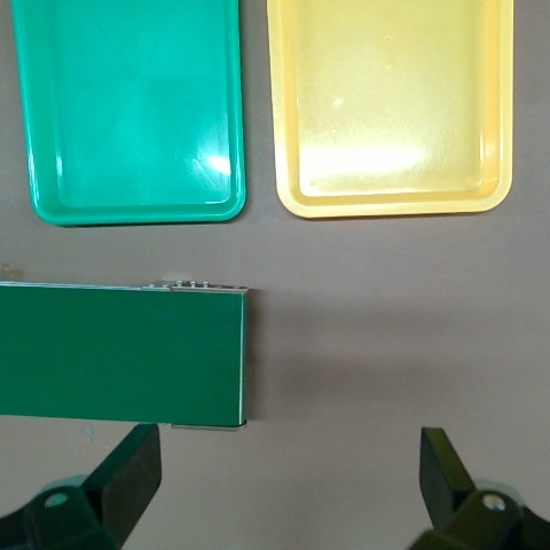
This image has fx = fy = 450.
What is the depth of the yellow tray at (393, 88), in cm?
50.5
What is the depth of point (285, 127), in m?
0.51
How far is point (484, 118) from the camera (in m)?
0.51
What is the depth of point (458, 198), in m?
0.51
